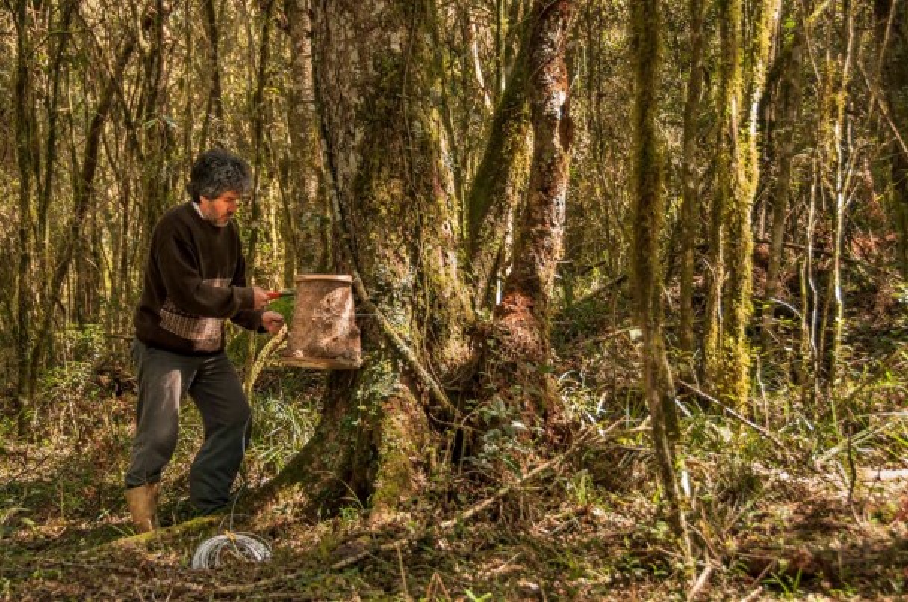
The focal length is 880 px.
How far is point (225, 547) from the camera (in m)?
3.902
